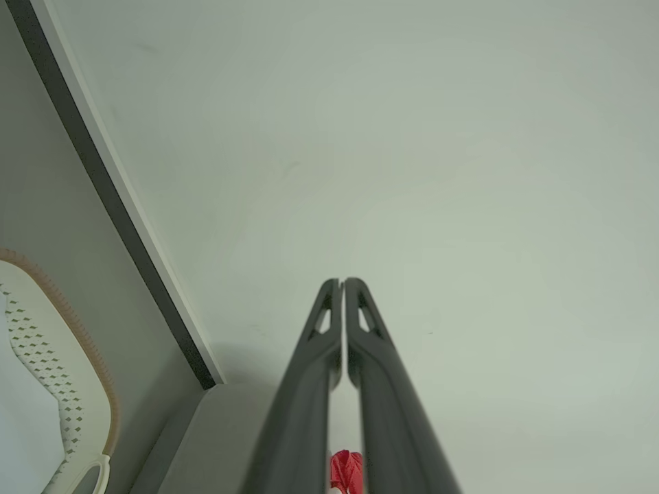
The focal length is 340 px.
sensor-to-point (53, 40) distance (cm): 49.9
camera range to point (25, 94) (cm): 50.5
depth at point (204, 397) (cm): 69.3
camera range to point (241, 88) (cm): 52.5
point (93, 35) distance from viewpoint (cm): 50.3
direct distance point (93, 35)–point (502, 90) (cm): 61.9
